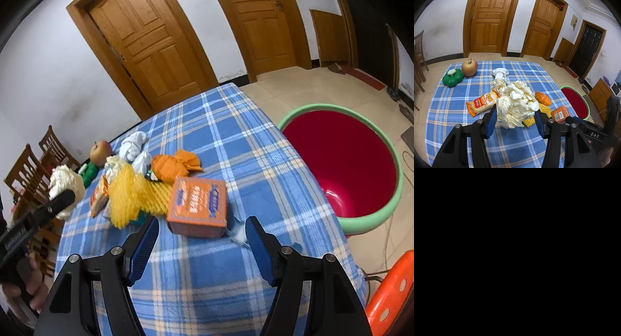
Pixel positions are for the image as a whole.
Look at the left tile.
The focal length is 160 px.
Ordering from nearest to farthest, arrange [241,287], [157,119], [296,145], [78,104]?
[241,287]
[296,145]
[157,119]
[78,104]

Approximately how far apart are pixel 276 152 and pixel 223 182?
9.0 centimetres

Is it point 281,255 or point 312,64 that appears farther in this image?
point 312,64

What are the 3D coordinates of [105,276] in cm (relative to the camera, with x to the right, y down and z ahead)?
(-4.3, 4.4, 5.1)

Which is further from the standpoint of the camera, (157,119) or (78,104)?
(78,104)

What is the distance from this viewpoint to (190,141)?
0.906 feet

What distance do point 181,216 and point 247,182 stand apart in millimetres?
89

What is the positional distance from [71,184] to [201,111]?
0.950 feet

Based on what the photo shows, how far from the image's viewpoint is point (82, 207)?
310mm

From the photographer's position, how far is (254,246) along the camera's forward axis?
89mm

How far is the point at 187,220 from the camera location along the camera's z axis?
0.134 meters

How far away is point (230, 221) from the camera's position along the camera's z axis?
161mm

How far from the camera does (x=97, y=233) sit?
0.230m

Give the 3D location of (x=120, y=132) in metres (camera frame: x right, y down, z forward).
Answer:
(-1.050, -0.561, 1.785)

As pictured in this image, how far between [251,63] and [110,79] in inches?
60.91

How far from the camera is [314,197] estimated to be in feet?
0.445

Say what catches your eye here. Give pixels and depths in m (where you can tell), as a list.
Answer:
- orange box (198, 204): 0.143 m
- basin (372, 219)

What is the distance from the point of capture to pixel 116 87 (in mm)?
1339
